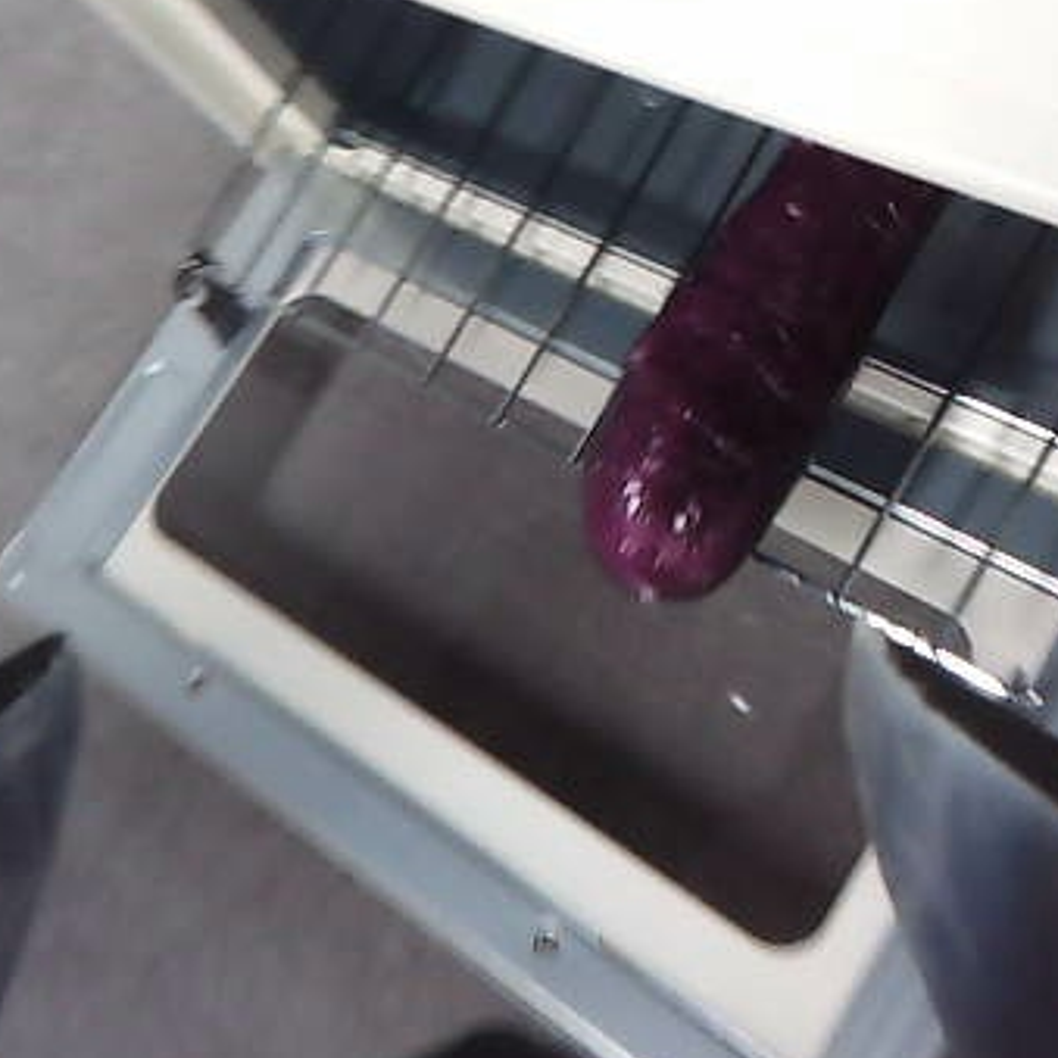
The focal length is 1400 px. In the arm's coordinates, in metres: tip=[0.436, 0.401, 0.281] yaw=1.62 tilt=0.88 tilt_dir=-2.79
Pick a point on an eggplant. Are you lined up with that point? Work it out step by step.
Eggplant: pixel (741, 369)
Spot straight below the gripper: (796, 927)
Gap right in the image ~ 0.012 m (measured in the arm's xy plane; from this camera angle, the point appears left of the landing spot)
Gap up in the image ~ 0.094 m
Image right, in the arm's axes = (cos(yaw), sin(yaw)) = (cos(1.62), sin(1.62)) = (-0.049, 0.999)
Image up, in the arm's axes = (-sin(yaw), cos(yaw)) = (-0.999, -0.049)
Move = gap right * image right + gap up * image up = 0.012 * (-0.049, 0.999) + 0.094 * (-0.999, -0.049) = (-0.094, 0.007) m
New position = tip + move = (0.436, 0.401) + (-0.094, 0.007) = (0.342, 0.408) m
Length of the move = sqrt((-0.094)**2 + 0.007**2) = 0.094 m
Lined up (within 0.02 m)? 0.094 >= 0.02, so no
